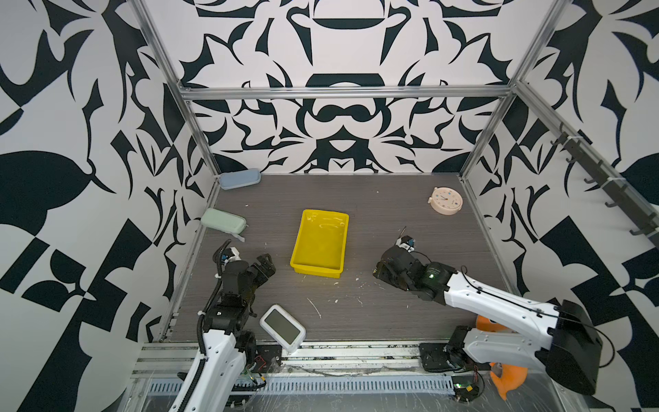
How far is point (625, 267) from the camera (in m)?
0.594
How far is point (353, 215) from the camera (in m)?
1.088
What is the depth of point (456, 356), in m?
0.654
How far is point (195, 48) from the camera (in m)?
0.857
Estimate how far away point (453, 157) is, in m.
1.211
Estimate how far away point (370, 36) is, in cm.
82.6
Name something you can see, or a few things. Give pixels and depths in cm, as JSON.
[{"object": "yellow plastic bin", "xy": [320, 248], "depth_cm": 97.3}, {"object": "pink round alarm clock", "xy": [444, 201], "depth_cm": 110.0}, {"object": "green glasses case", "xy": [215, 218], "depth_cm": 104.1}, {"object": "white digital display device", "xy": [290, 335], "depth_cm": 75.7}]
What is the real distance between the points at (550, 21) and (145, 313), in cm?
149.8
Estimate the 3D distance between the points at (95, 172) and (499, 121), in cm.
131.3
